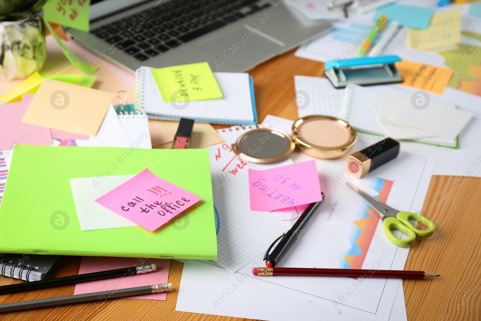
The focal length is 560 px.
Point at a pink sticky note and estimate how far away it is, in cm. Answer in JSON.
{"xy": [148, 200], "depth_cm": 53.8}
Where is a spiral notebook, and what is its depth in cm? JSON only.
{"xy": [200, 109], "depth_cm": 68.6}
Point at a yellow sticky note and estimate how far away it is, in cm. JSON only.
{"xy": [68, 108], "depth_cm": 63.3}
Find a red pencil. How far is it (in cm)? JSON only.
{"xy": [343, 273], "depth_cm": 52.0}
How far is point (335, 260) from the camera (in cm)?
53.4
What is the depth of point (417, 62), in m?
0.840
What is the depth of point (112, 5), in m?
0.817
